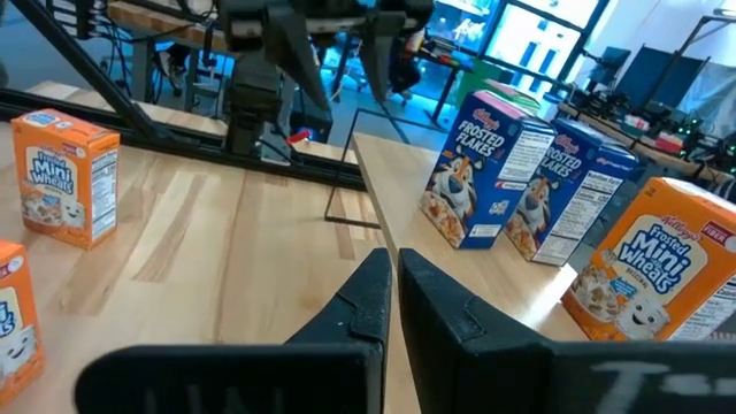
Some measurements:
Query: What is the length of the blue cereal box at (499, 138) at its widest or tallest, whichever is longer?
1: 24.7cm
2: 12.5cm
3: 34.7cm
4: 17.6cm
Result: 2: 12.5cm
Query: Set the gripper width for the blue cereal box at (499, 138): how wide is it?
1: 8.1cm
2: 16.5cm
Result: 1: 8.1cm
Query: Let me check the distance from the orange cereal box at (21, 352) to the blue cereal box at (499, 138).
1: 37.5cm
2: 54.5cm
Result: 1: 37.5cm
